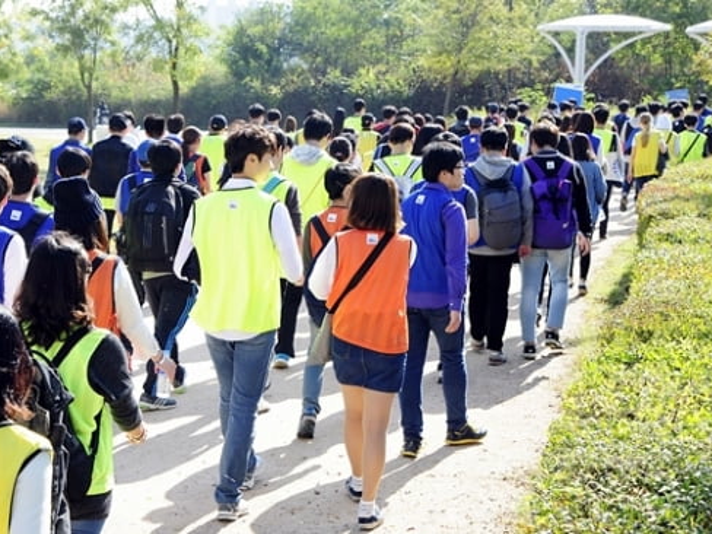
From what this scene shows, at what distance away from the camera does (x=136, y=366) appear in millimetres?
8839

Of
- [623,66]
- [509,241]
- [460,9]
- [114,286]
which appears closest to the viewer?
[114,286]

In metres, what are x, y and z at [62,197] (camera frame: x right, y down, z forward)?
(-1.47, -0.35, 5.29)

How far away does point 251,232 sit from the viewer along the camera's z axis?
5572 millimetres

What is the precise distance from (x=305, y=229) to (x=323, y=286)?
169 centimetres

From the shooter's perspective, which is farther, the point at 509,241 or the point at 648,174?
the point at 648,174

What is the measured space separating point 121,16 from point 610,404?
92.8ft

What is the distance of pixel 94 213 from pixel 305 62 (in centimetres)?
4584

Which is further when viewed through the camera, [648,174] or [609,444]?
[648,174]

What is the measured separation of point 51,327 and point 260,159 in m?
2.19

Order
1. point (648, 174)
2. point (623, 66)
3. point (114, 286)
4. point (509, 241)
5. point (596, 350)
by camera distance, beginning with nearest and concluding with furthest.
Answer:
point (114, 286) < point (596, 350) < point (509, 241) < point (648, 174) < point (623, 66)

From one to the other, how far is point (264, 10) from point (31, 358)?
50443 mm

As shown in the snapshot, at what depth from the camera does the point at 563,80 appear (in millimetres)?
43493

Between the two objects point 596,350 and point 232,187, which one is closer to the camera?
point 232,187

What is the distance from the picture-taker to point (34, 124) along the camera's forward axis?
165 ft

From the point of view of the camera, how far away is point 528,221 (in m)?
8.67

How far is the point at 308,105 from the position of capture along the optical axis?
4455 cm

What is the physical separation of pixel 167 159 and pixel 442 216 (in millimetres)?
1889

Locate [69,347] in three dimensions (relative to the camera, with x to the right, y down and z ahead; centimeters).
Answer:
(-100, 28, 371)

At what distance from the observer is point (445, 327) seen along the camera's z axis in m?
6.60

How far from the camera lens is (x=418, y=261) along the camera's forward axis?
654cm

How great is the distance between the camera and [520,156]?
43.8 feet

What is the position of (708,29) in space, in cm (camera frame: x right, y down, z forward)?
(887, -597, 2712)
